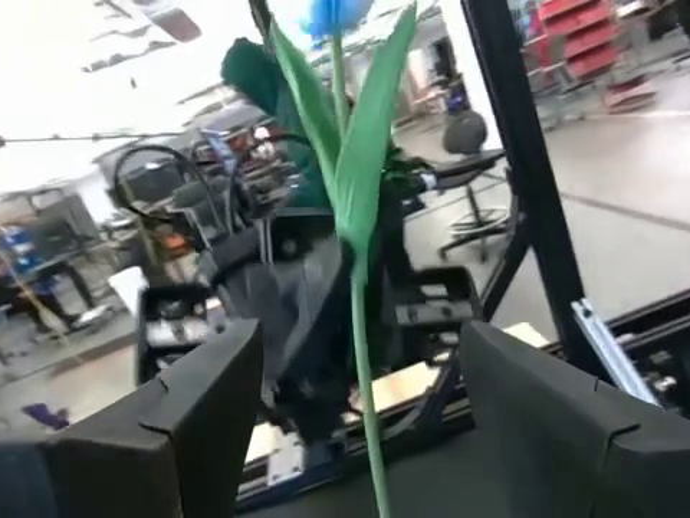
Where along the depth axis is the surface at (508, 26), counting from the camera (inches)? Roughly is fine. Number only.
19
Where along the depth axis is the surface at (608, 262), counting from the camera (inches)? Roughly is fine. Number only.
110
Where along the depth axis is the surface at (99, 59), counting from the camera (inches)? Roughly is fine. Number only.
161
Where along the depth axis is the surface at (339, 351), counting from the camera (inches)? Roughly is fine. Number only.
8
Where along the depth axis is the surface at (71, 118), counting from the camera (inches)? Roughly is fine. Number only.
164
